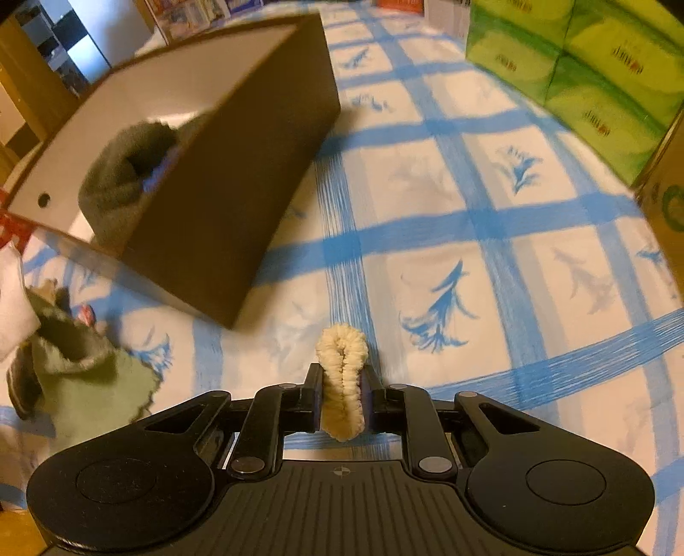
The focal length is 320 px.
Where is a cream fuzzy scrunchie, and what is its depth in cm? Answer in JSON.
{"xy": [340, 348], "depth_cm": 16.0}
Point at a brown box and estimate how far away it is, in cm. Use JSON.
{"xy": [200, 238], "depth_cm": 16.2}
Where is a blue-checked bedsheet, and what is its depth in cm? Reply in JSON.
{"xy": [492, 261], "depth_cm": 20.1}
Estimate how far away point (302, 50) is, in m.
0.186
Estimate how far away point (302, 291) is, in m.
0.213
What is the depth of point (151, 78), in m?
0.287
